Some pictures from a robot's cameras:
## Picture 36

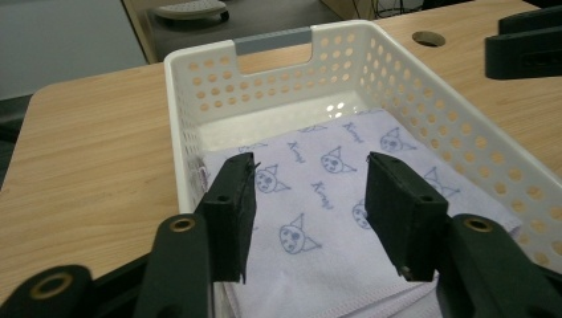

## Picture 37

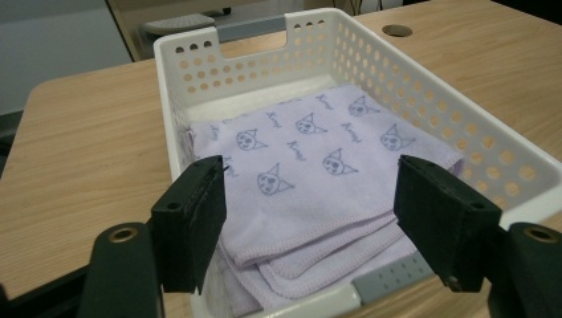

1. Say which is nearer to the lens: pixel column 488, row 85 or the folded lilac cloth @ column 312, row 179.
The folded lilac cloth @ column 312, row 179.
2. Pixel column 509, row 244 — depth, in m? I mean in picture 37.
0.061 meters.
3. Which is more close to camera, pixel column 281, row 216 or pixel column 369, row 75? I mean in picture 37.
Pixel column 281, row 216.
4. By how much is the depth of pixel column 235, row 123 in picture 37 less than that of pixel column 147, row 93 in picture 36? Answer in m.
0.084 meters.
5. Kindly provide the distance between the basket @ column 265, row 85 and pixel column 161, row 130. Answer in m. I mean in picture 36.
0.125 meters.
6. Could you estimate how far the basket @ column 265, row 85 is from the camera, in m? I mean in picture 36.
0.308 meters.
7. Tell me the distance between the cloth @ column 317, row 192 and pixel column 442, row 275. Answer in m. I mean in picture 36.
0.152 meters.
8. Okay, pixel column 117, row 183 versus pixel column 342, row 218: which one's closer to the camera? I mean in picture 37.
Pixel column 342, row 218.
